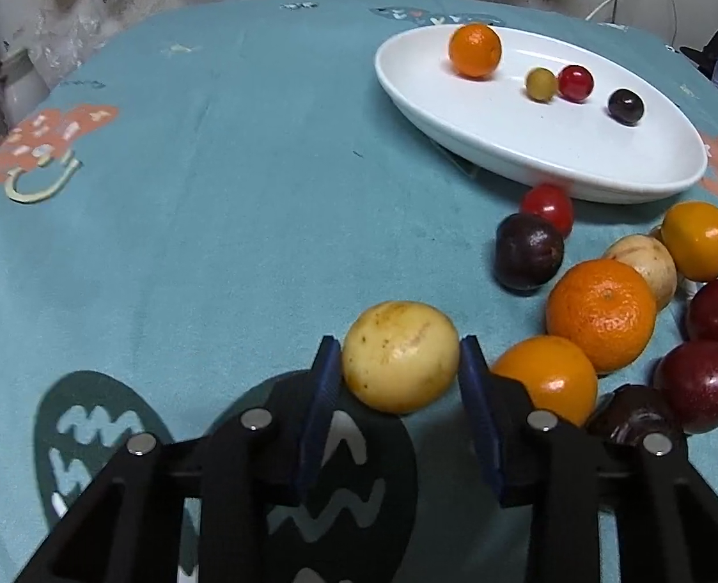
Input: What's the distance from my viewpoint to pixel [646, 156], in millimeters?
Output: 219mm
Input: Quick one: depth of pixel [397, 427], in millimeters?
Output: 128mm
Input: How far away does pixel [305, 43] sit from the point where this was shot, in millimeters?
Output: 320mm
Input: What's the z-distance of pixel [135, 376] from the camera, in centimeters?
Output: 13.4cm
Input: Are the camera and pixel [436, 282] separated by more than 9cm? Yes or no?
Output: yes
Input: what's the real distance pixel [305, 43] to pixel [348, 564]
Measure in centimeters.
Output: 39.1cm
